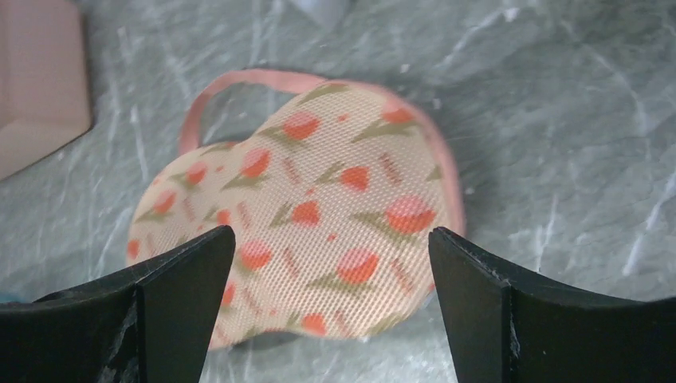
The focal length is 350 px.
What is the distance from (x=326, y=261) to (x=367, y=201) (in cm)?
4.9

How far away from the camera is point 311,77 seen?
302 millimetres

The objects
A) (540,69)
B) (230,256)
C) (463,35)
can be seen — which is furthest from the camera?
(463,35)

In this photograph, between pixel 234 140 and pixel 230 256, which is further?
pixel 234 140

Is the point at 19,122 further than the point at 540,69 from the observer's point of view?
Yes

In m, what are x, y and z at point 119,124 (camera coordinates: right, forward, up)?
(-0.286, 0.435, 0.083)

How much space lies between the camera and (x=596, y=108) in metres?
0.208

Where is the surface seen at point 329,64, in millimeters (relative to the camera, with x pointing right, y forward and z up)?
(-13, 296, 108)

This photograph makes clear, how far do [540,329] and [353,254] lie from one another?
15.9 cm

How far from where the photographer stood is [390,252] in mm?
210

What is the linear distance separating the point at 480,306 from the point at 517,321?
0.064 ft

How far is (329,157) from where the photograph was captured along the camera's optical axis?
235 millimetres

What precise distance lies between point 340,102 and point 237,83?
15.6 cm

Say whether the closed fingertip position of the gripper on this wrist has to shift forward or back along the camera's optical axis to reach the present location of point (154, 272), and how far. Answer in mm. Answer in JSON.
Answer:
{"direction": "back", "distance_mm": 57}

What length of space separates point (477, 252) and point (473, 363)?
32 millimetres

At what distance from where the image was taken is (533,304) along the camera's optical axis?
0.067m

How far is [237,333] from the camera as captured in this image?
271 millimetres

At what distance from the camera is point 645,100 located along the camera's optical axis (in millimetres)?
197

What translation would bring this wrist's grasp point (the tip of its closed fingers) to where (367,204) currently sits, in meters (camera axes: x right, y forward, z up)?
(0.020, 0.070, 0.009)

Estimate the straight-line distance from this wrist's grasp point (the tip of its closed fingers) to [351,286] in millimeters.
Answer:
82

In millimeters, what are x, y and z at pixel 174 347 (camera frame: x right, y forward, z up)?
(-48, 97, -44)

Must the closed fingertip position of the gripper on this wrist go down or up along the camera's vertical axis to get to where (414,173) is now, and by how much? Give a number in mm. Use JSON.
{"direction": "up", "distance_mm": 29}

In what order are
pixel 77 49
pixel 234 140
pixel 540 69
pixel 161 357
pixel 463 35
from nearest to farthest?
1. pixel 161 357
2. pixel 540 69
3. pixel 463 35
4. pixel 234 140
5. pixel 77 49

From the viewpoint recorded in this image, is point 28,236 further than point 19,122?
Yes

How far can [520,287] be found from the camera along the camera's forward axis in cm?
7.8

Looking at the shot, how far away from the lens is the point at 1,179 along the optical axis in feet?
1.837

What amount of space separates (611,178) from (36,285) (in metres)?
0.713
